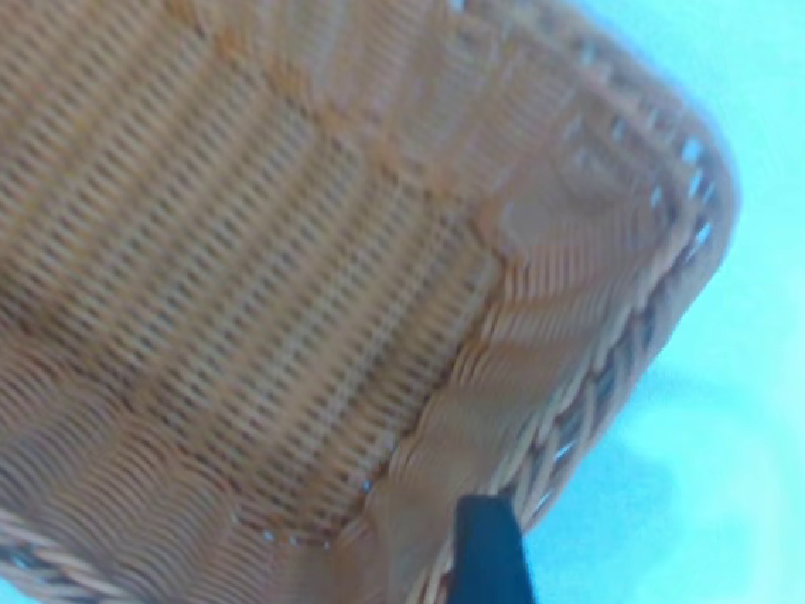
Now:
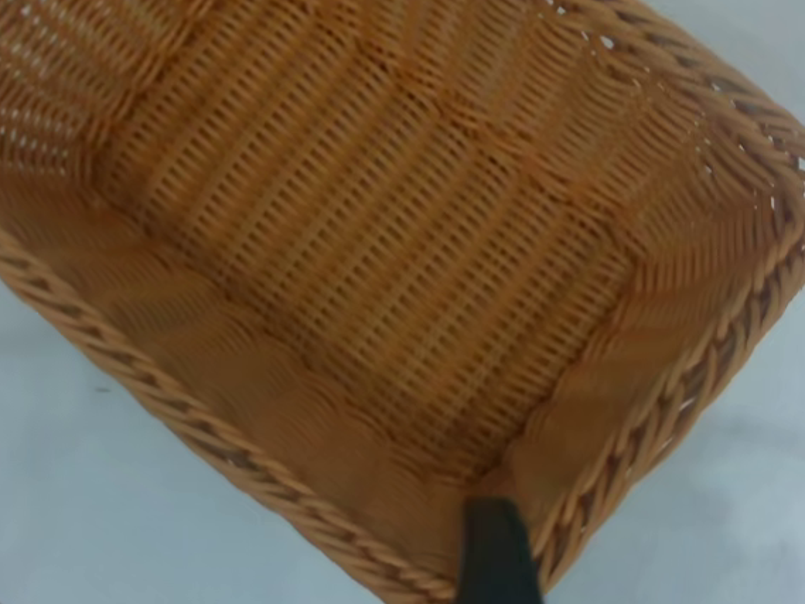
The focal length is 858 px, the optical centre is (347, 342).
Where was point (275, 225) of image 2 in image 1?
[77, 234]
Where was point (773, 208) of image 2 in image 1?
[655, 203]
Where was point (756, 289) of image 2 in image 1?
[638, 308]
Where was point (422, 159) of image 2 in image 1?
[253, 146]
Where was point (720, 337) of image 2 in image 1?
[598, 370]
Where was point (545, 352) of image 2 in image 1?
[407, 377]
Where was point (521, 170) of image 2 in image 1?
[370, 156]
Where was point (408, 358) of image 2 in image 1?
[249, 392]
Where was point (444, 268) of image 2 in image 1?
[287, 279]
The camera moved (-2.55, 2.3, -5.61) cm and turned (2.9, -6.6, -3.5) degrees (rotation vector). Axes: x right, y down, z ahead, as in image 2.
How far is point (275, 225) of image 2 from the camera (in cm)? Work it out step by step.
Same point in image 1: (77, 234)
Lens distortion: small
With the camera's turn undone = (77, 234) rotated by (-2.9, 6.6, 3.5) degrees = (189, 268)
Disparity in x = 189 − 275 = -86 px
Pixels from centre = 189 − 347 = -158 px
Depth = (focal length × move right − pixels from centre × move ahead) / disparity = (858 × (-2.55) − (-158) × (-5.61)) / (-86) = (-2187.9 − 886.38) / (-86) = -3074.28 / (-86) = 35.7 cm
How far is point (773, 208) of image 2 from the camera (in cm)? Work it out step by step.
Same point in image 1: (655, 203)
Lens distortion: small
With the camera's turn undone = (655, 203) rotated by (-2.9, 6.6, 3.5) degrees = (777, 264)
Disparity in y = 264 − 208 = 56 px
Pixels from centre = 264 − 342 = -78 px
Depth = (focal length × move down − pixels from centre × move ahead) / disparity = (858 × 2.3 − (-78) × (-5.61)) / 56 = (1973.4 − 437.58) / 56 = 1535.82 / 56 = 27.4 cm
